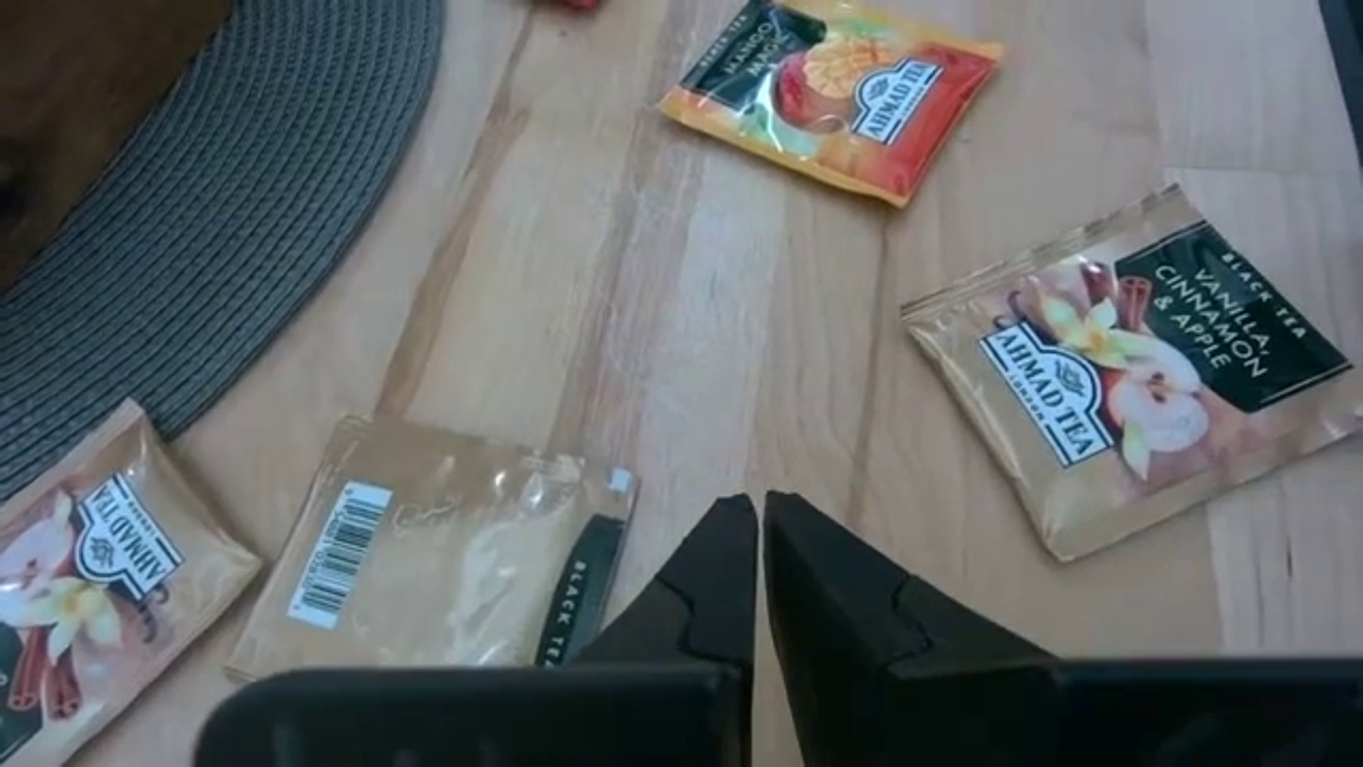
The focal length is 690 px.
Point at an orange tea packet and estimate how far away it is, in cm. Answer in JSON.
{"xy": [831, 84], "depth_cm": 19.3}
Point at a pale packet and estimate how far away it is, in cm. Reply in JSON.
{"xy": [124, 572], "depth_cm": 15.4}
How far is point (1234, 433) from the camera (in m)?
0.14
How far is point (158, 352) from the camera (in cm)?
18.5
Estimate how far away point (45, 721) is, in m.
0.14
